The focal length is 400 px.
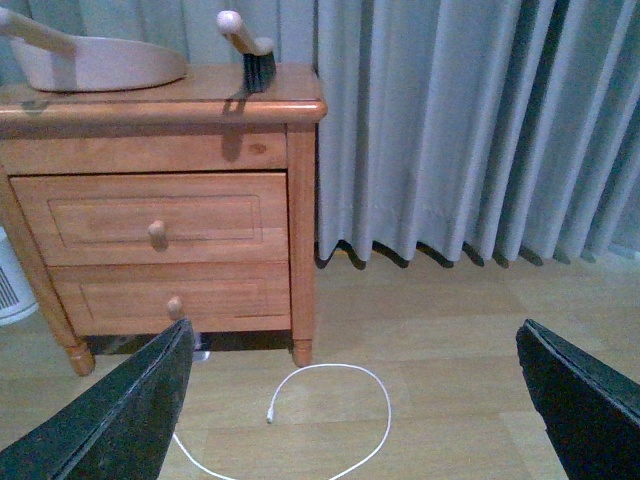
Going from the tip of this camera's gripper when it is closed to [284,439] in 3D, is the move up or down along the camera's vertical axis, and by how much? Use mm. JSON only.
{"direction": "down", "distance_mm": 301}

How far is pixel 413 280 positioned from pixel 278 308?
490 mm

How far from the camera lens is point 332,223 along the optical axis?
3.115 feet

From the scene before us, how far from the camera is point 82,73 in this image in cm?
52.7

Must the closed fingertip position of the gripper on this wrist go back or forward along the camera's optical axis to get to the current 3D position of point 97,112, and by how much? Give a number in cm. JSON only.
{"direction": "forward", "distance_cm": 39.4}

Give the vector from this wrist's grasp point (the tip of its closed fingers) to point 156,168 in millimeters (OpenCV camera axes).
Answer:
(-232, -128, 445)

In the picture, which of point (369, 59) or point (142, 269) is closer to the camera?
point (142, 269)

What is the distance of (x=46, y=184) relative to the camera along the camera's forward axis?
0.549 metres

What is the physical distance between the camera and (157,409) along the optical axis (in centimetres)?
8.3

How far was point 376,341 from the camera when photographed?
0.874 metres

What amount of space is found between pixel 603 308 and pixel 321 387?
73.6 centimetres

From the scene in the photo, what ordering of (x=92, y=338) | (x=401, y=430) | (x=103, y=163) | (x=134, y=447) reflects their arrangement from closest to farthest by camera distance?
(x=134, y=447)
(x=103, y=163)
(x=401, y=430)
(x=92, y=338)

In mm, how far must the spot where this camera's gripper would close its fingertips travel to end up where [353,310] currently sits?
876

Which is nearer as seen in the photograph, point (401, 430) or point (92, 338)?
point (401, 430)

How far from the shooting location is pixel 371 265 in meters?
1.112

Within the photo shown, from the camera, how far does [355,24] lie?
0.776 metres

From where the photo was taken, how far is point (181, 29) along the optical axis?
764 millimetres

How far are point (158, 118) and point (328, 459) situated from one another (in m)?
0.560

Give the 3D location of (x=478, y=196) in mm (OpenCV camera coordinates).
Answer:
(385, -118, 964)

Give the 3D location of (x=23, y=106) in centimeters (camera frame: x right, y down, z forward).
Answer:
(-38.2, -17.8, 50.7)

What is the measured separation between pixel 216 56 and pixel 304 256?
46.0cm

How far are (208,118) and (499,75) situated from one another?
614 millimetres

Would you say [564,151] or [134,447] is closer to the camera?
[134,447]

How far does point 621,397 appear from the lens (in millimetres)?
71

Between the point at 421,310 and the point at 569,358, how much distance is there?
912 mm

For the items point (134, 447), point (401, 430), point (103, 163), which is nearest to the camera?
point (134, 447)

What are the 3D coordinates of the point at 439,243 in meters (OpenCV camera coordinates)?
(0.303, -0.004, 1.009)
